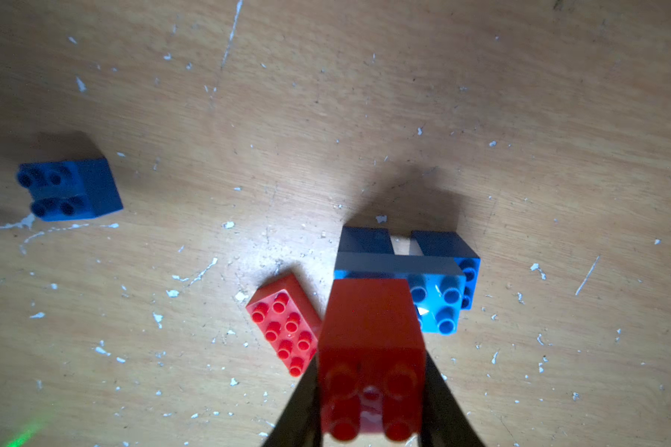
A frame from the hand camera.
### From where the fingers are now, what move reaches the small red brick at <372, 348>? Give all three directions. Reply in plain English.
Move the gripper 0.2 cm to the right, 2.9 cm up and 1.6 cm back.

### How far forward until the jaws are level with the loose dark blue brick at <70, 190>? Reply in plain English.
Around 7.0 cm to go.

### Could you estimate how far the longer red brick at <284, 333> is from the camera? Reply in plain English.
17.2 cm.

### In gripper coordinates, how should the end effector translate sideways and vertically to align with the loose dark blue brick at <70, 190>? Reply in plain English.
In the gripper frame, pointing the fingers straight at the loose dark blue brick at <70, 190> calls for a shift of 16.6 cm to the left and 4.0 cm up.

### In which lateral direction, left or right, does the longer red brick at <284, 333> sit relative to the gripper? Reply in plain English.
That's left.

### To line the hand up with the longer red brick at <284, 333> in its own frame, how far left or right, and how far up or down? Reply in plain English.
In the end effector's frame, pointing the fingers straight at the longer red brick at <284, 333> calls for a shift of 5.4 cm to the left and 5.3 cm down.

